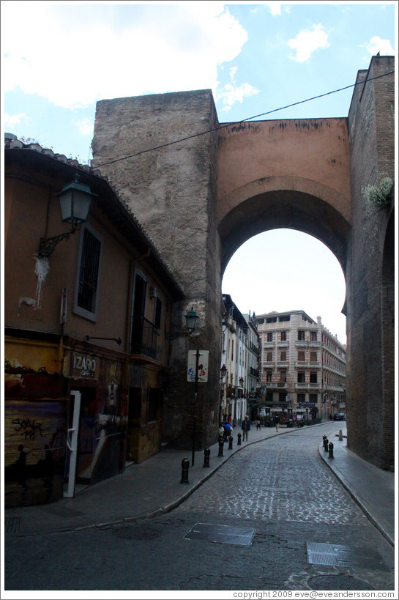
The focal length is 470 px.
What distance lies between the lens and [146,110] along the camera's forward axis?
68.5 feet

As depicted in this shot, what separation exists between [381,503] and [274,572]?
475cm

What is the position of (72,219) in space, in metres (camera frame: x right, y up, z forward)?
(-2.02, 1.29, 7.57)

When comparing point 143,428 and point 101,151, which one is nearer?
point 143,428

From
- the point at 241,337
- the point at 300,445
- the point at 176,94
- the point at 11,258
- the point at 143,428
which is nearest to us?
the point at 11,258

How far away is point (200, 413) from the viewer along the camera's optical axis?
17844mm

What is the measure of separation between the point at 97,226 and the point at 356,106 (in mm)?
13576

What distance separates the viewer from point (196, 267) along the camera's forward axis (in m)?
18.7

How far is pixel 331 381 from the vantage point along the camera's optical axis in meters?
74.9

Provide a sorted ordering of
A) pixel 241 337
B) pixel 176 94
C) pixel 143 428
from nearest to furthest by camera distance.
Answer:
1. pixel 143 428
2. pixel 176 94
3. pixel 241 337

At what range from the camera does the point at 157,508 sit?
26.7 feet

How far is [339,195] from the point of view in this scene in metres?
20.6

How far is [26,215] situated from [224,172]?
49.9ft

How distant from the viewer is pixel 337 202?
20.5m

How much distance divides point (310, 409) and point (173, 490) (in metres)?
58.0

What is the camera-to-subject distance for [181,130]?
66.3 ft

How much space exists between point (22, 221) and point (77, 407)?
3584 mm

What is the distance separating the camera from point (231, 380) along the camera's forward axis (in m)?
42.1

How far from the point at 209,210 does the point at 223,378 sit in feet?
51.4

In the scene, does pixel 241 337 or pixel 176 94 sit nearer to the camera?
pixel 176 94

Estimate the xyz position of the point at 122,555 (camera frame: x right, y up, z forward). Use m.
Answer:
(-0.92, -3.05, 5.65)

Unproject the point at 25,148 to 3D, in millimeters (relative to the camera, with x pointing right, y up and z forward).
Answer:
(-2804, 2439, 7625)

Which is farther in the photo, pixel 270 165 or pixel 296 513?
pixel 270 165
